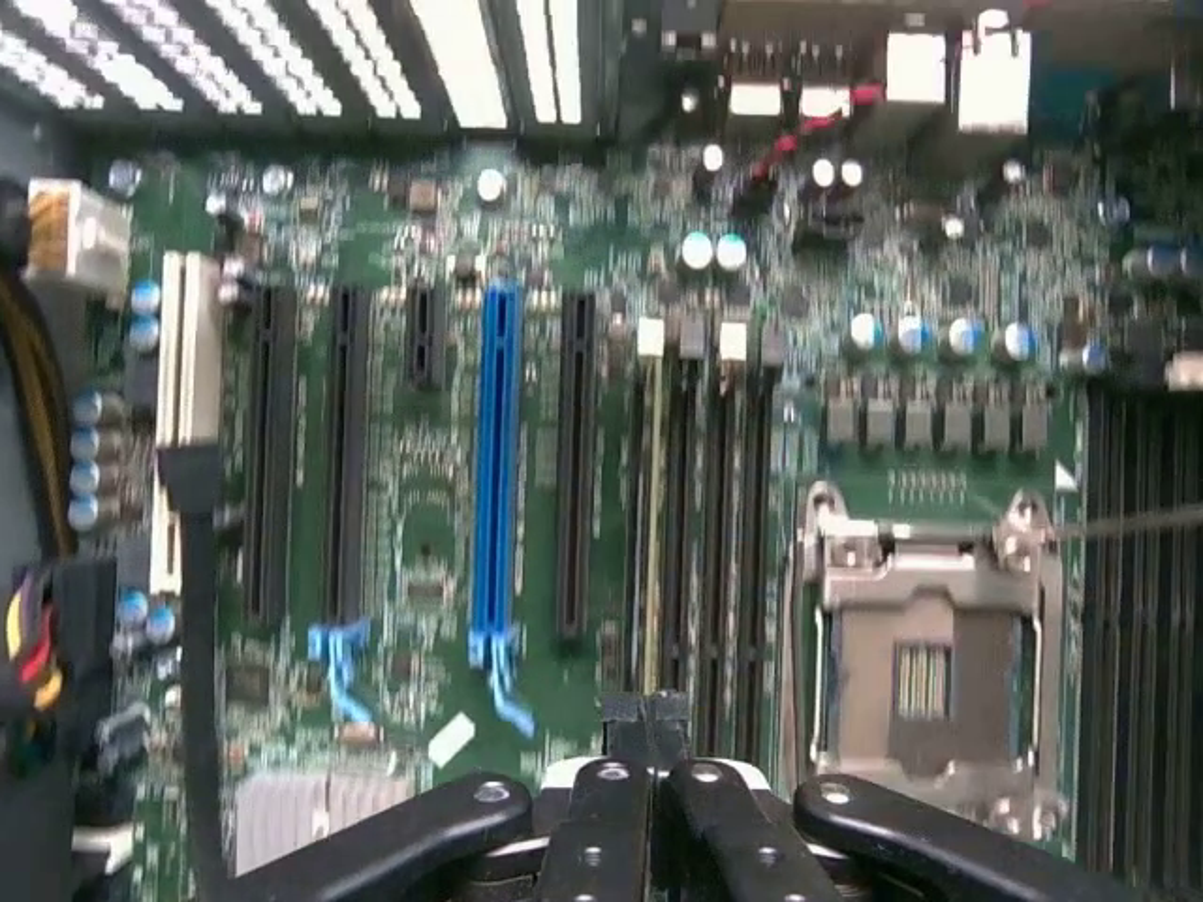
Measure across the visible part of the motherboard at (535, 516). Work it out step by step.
Physical size: about 27.1 cm
Edges: (82, 530), (1077, 500)
Size in pixels = sqrt((1077 - 82)^2 + (530 - 500)^2) = 995 px
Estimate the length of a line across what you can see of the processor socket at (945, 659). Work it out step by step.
Physical size: about 6.7 cm
Edges: (816, 662), (1060, 658)
Size in pixels = sqrt((1060 - 816)^2 + (662 - 658)^2) = 244 px
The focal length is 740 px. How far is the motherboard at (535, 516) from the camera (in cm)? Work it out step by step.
Distance = focal length * physical size / size in pixels = 740 * 27.1 / 995 = 20.2 cm
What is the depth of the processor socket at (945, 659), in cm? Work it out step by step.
Distance = focal length * physical size / size in pixels = 740 * 6.7 / 244 = 20.3 cm
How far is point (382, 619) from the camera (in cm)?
20.0
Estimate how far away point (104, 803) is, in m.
0.196
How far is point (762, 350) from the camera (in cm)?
18.3
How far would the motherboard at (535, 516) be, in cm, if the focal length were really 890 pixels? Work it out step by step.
Distance = focal length * physical size / size in pixels = 890 * 27.1 / 995 = 24.2 cm
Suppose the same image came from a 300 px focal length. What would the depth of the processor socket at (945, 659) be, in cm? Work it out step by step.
Distance = focal length * physical size / size in pixels = 300 * 6.7 / 244 = 8.2 cm
